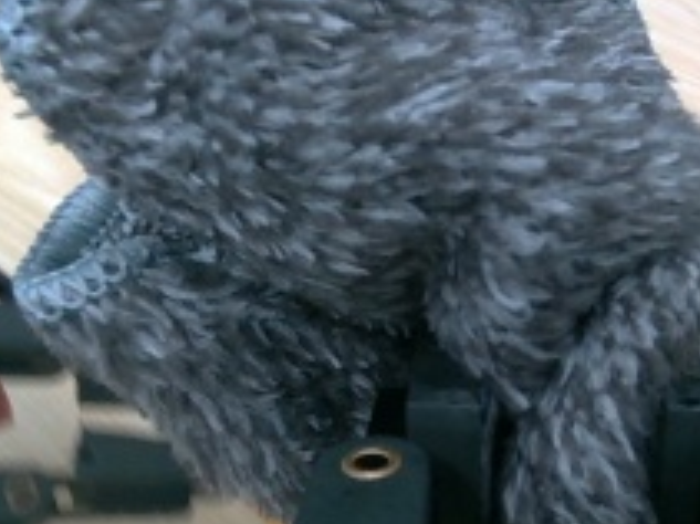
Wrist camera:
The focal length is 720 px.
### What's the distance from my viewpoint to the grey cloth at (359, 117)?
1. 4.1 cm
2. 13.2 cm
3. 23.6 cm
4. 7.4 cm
4

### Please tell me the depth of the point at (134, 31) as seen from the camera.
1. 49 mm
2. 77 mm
2

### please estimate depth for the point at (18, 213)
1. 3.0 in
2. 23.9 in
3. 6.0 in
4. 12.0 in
4

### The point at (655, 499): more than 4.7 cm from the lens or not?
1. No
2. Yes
2

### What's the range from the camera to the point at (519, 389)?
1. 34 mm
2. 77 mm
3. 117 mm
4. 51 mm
2

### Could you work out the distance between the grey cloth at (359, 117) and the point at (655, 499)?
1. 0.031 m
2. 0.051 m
2

